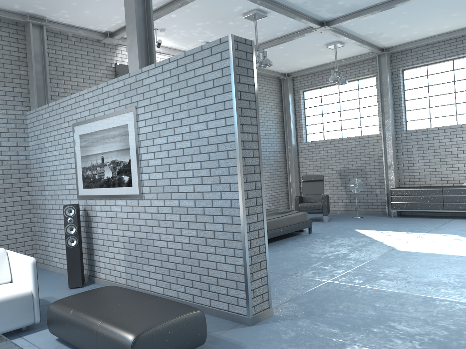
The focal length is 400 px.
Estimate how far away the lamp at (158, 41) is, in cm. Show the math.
Endpoints: (157, 28), (159, 48)
Actual span ~ 35.8 cm
Apparent span = sqrt((159 - 157)**2 + (48 - 28)**2) = 20 px
Depth = focal length * actual span / apparent span = 400 * 35.8 / 20 = 716.0 cm
